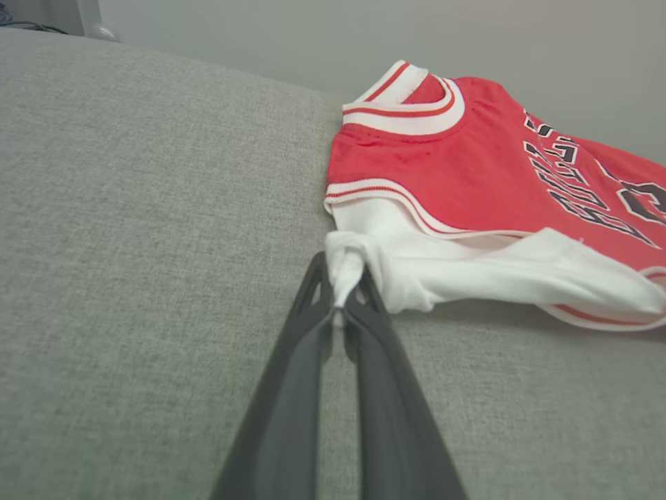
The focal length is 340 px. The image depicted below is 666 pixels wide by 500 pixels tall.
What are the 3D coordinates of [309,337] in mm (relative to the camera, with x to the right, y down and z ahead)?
(-5, 18, 72)

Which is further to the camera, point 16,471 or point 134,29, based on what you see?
point 134,29

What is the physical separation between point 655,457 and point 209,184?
220 millimetres

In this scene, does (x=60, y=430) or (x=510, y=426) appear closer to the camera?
(x=60, y=430)

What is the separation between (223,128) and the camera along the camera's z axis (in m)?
0.18

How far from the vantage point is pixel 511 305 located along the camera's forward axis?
0.16 m

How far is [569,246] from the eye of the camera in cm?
15.0

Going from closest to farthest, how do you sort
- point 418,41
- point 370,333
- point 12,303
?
point 370,333 < point 12,303 < point 418,41

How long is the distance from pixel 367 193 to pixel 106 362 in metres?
0.12

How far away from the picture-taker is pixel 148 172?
0.15 metres

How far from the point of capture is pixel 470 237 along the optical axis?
15.7 centimetres

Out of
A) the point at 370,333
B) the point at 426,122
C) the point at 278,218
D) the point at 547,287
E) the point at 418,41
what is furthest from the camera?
the point at 418,41

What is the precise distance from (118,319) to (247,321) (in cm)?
4.3

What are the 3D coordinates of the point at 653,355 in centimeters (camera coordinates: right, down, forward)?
(15.8, 5.2, 16.5)

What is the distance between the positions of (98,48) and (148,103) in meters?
0.08

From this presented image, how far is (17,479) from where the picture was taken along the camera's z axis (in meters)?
0.08

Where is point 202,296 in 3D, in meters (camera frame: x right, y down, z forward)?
(-0.048, 0.017, 0.123)

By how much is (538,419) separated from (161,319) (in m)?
0.14

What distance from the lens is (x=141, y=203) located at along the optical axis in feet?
0.46

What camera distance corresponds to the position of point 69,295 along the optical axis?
11.1 centimetres

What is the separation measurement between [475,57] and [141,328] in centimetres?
48.8

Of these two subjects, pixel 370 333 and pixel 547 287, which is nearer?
pixel 370 333

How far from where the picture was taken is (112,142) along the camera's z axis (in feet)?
0.52
